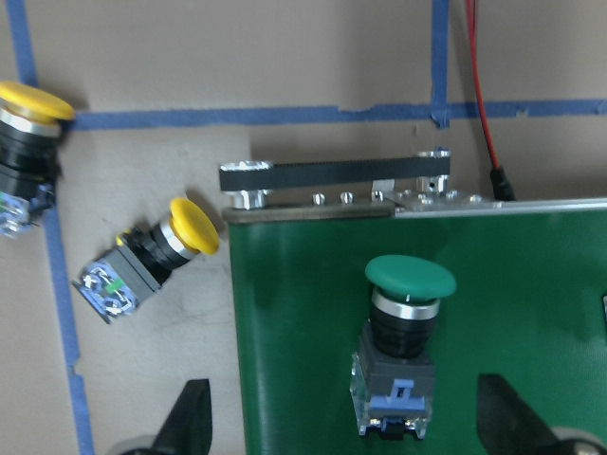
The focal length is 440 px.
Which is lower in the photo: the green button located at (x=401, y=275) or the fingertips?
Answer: the fingertips
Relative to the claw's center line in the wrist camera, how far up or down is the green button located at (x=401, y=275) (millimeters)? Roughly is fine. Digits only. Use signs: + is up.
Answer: 33
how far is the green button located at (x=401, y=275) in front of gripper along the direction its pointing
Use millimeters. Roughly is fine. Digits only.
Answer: 38
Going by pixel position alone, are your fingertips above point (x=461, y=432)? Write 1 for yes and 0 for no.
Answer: 1
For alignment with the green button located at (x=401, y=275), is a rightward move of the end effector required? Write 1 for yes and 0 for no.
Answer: 1
